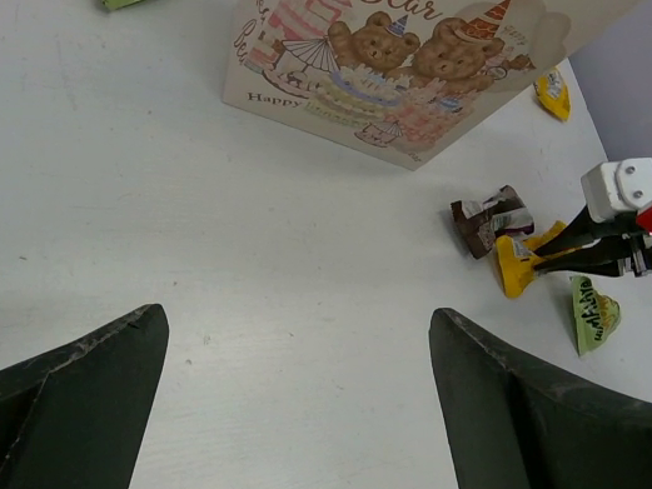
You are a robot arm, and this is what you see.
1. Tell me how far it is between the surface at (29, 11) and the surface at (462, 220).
16.0 inches
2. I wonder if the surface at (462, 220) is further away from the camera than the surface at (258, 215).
yes
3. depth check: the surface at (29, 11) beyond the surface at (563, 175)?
no
